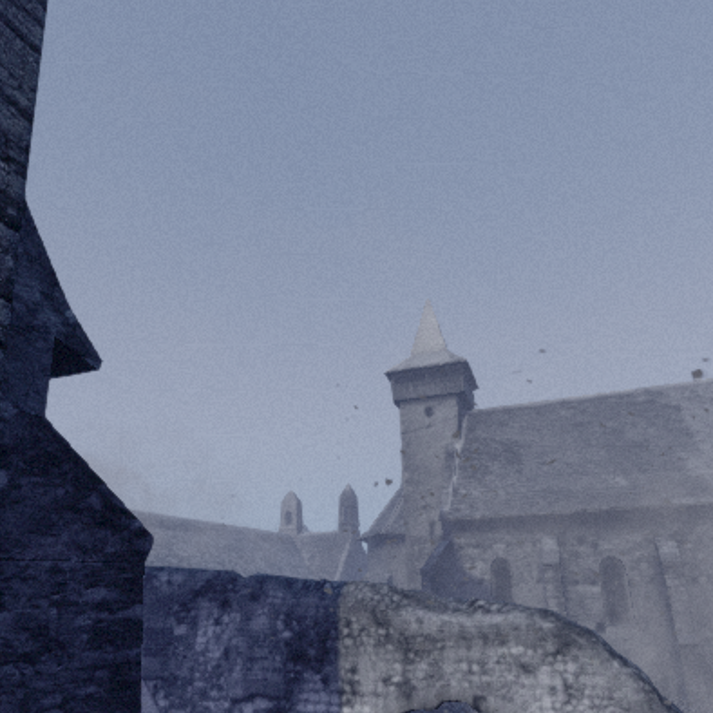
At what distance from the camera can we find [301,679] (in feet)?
23.8

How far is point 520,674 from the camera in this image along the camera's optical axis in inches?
244

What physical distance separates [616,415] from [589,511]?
6.39 m

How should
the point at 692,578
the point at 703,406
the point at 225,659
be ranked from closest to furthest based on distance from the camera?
the point at 225,659 → the point at 692,578 → the point at 703,406

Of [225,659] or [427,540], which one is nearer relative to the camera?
[225,659]

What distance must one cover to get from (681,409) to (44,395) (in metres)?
27.3

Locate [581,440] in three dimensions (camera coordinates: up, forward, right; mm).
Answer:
(-4119, 26620, 10509)

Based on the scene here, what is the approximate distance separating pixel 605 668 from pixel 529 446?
2221cm

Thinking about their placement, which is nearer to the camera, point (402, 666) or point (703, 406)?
point (402, 666)

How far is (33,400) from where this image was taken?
6.14m

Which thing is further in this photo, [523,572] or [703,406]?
[703,406]

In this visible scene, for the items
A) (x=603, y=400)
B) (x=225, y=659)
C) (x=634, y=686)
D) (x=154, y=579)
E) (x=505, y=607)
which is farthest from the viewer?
(x=603, y=400)

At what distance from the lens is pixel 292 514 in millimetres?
51838

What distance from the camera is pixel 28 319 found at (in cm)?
631

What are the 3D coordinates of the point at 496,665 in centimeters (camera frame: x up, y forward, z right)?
(-363, 633, 164)

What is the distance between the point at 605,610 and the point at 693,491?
232 inches

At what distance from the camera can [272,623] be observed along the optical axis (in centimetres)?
770

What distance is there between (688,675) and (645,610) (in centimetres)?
272

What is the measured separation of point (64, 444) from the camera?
235 inches

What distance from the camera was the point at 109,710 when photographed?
530cm

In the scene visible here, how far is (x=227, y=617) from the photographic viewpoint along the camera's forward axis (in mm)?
8058

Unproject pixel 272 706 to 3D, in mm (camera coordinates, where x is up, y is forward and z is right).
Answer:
(-4758, 7269, -1132)

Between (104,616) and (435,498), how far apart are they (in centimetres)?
2391
